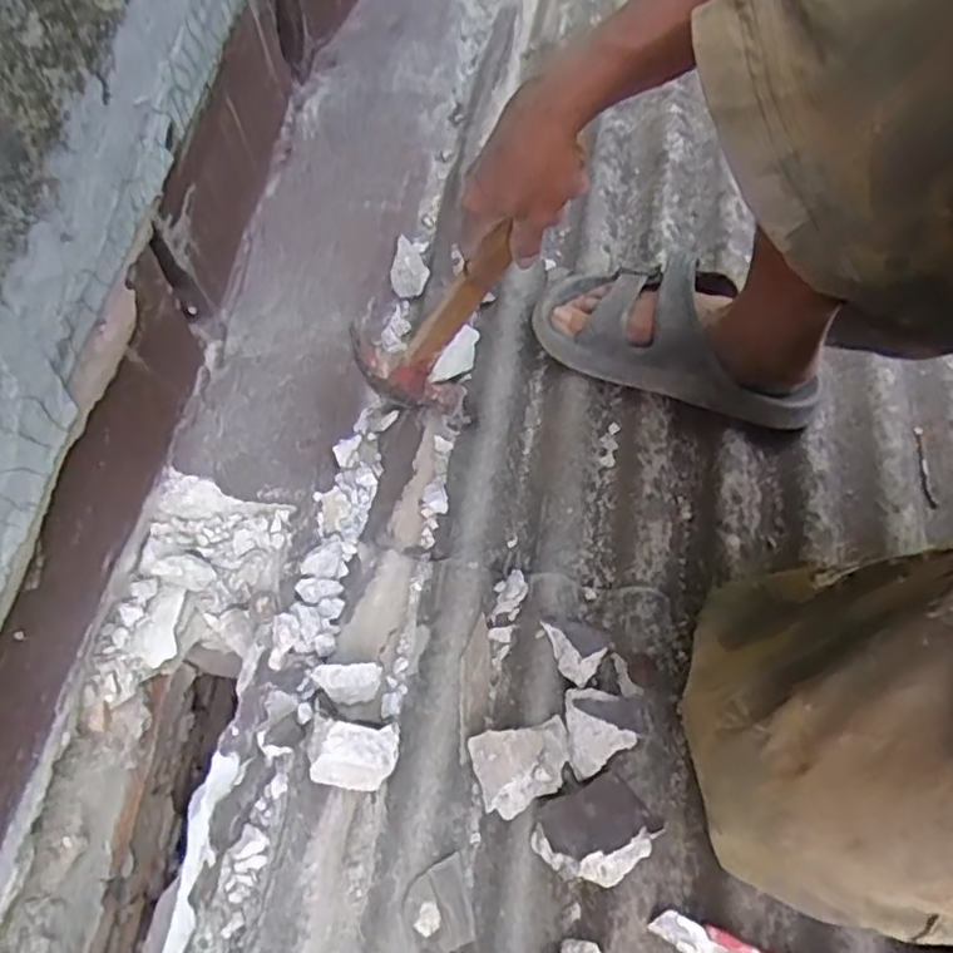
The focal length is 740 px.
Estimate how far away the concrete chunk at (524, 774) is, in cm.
51.2
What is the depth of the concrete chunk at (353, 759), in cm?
50.9
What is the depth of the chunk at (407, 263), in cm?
75.0
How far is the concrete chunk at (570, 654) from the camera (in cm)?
56.6
